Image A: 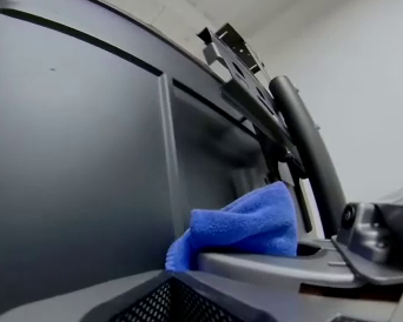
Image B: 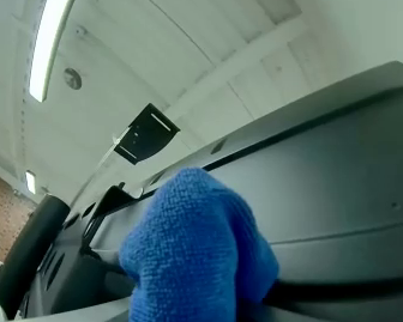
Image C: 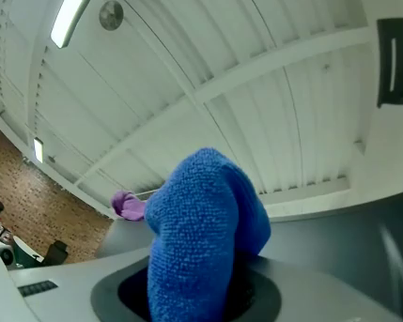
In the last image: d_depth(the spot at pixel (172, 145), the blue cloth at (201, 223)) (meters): 1.651
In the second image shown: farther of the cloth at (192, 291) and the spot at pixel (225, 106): spot at pixel (225, 106)
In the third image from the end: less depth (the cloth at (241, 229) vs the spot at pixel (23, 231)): spot at pixel (23, 231)
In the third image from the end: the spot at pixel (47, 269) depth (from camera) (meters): 0.064
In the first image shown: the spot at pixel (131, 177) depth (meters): 0.138
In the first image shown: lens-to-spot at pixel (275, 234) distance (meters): 0.113
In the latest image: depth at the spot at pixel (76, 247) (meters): 2.476
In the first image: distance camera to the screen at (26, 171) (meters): 0.078
